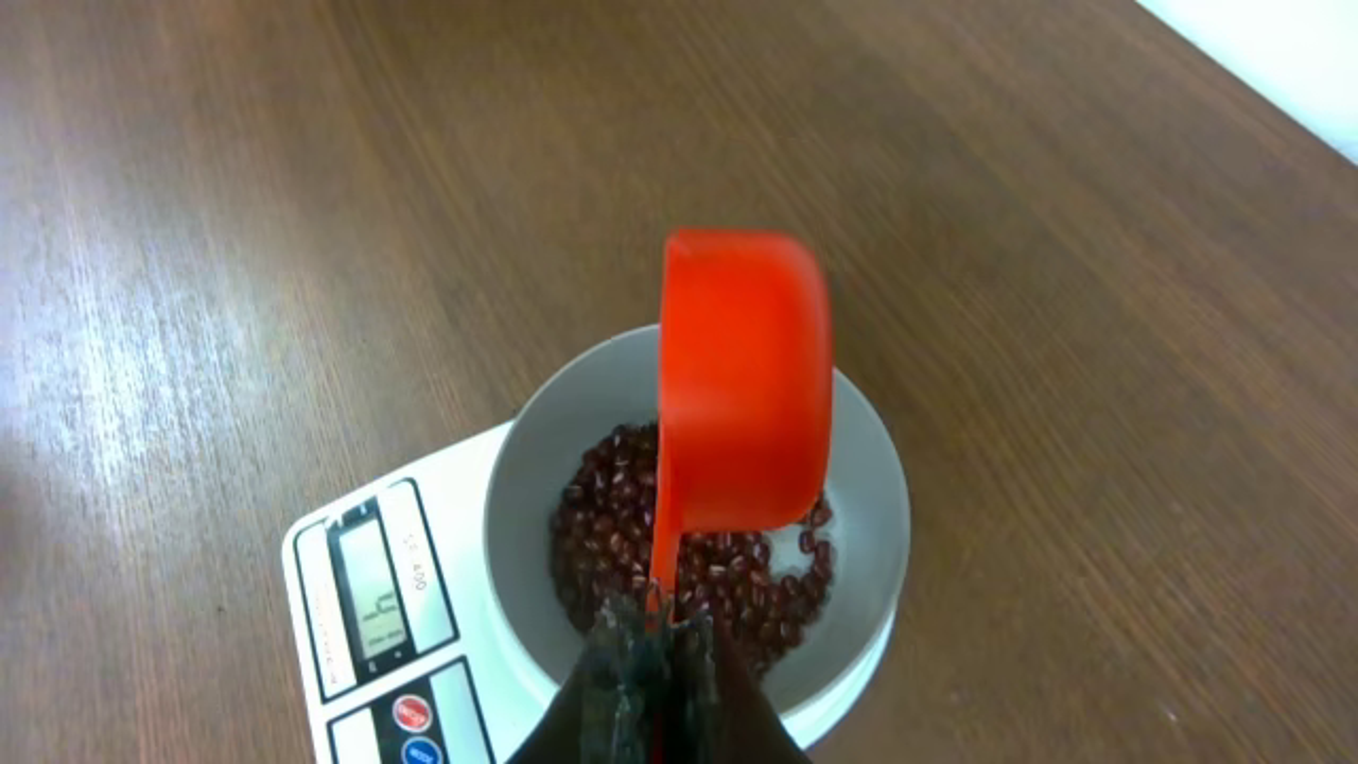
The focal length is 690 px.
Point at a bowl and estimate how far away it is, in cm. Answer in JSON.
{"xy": [597, 395], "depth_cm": 23.0}
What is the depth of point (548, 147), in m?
0.38
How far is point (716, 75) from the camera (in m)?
0.40
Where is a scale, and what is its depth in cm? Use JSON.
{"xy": [427, 688], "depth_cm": 24.1}
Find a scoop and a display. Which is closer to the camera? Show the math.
Scoop: pixel (743, 465), depth ≈ 10.7 cm
Display: pixel (374, 601), depth ≈ 25.8 cm
Compare the depths: 10.7 < 25.8
Closer: scoop
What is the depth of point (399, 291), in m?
0.34
